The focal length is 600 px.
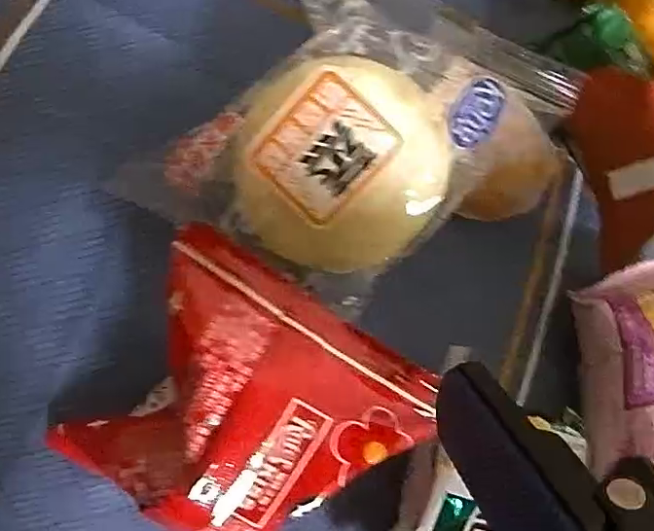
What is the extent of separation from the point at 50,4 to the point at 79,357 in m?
0.103

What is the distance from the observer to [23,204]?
13.8 cm

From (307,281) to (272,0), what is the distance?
0.299 ft

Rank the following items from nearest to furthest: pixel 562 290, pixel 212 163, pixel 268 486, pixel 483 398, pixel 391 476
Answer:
pixel 483 398
pixel 268 486
pixel 212 163
pixel 391 476
pixel 562 290

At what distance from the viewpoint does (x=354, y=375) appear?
0.413 feet

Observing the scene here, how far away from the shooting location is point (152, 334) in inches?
5.76

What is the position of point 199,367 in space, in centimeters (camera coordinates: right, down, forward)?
(-2.5, 2.1, 11.8)

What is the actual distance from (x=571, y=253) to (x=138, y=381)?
144 millimetres

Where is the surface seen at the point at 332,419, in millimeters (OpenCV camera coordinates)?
(2, 32, 122)

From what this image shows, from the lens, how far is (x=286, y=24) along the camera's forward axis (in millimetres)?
174

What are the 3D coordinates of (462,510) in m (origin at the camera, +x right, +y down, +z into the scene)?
(0.040, 0.066, 0.152)

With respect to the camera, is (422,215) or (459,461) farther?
(422,215)

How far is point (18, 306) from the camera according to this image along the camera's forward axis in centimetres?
13.4

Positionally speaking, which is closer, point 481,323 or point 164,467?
point 164,467

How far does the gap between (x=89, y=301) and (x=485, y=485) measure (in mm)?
101

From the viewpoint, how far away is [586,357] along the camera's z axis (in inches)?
7.35

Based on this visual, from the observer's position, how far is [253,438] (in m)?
0.117

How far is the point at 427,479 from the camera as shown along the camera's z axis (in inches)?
6.13

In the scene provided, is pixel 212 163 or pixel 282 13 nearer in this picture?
pixel 212 163

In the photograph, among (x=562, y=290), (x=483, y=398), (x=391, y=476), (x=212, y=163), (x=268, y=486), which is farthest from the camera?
(x=562, y=290)

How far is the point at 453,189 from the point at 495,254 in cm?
5.2

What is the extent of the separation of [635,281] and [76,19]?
19.5 centimetres

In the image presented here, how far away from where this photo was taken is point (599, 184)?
0.564 ft
